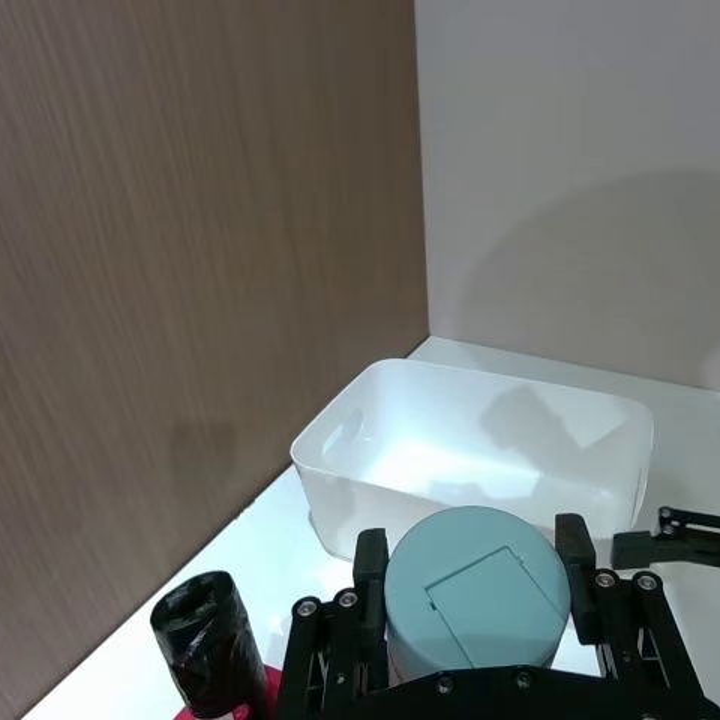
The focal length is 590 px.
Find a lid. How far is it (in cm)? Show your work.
Location: (476, 591)
Edges: (385, 600), (566, 579)
Size in the image = √((566 − 385)² + (600 − 579)²) = 182 px
Actual size ≈ 5.1 cm
Depth = focal length × actual size ÷ size in the image = 590 × 5.1 ÷ 182 = 16.5 cm
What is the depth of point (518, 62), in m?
0.715
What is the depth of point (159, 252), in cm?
47.4
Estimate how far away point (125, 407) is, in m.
0.473
